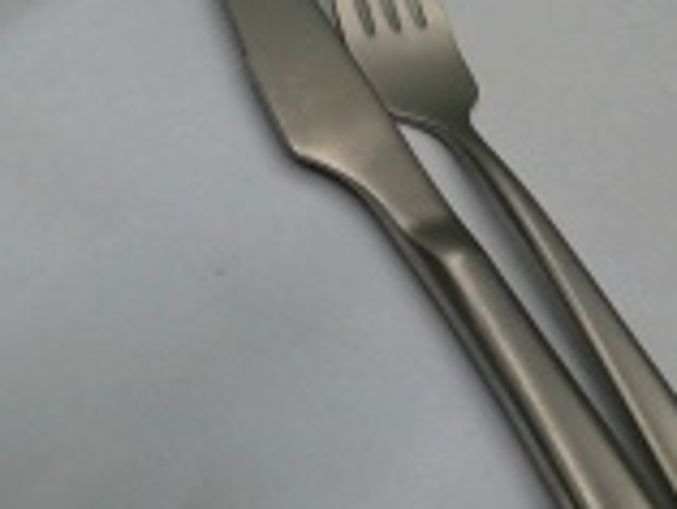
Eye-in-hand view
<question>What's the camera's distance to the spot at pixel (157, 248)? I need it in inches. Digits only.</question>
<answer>6.2</answer>
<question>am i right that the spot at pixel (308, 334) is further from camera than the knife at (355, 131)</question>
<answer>no</answer>
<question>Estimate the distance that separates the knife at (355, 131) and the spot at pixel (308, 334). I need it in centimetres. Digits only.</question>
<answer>4.3</answer>
